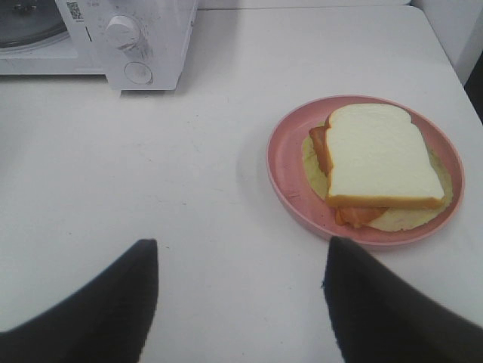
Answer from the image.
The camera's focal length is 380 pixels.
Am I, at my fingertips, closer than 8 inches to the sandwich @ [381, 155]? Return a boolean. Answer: False
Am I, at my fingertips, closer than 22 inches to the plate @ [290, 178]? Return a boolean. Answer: True
